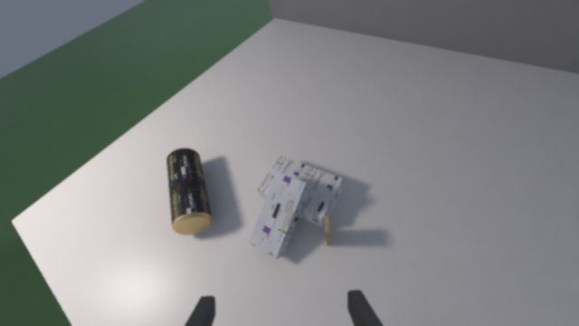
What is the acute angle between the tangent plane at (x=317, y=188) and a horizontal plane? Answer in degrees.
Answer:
0
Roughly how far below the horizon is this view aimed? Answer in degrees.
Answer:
53
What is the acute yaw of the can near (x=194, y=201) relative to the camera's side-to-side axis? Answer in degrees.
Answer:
69
